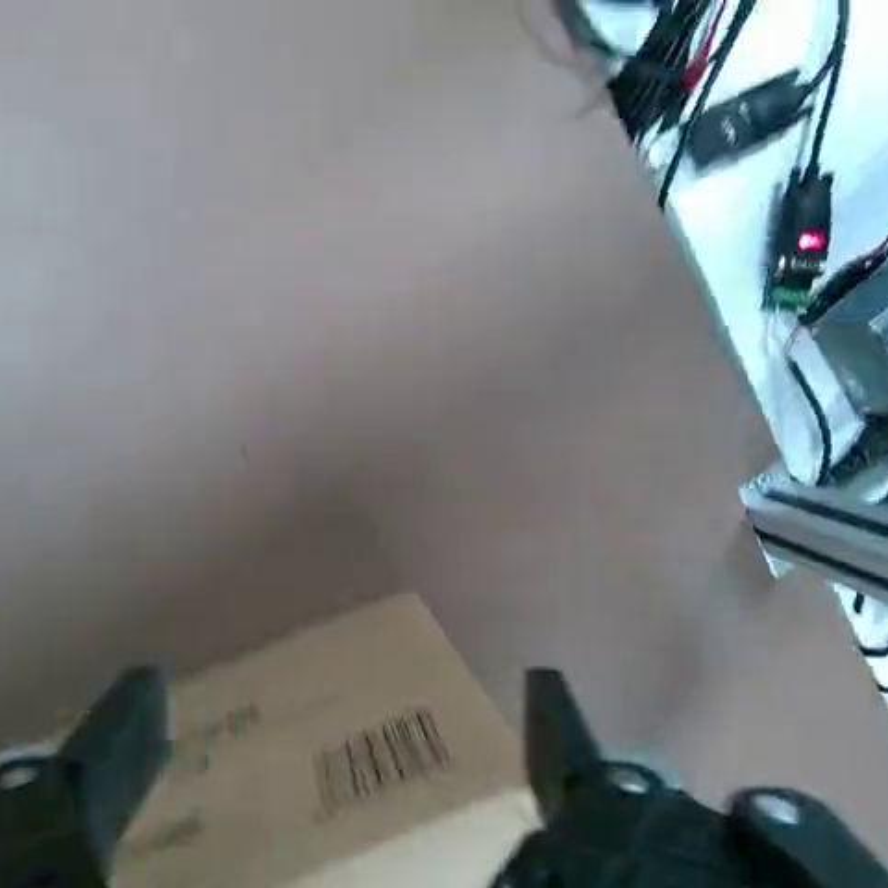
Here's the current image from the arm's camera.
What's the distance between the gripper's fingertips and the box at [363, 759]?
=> Distance is 16.6 cm.
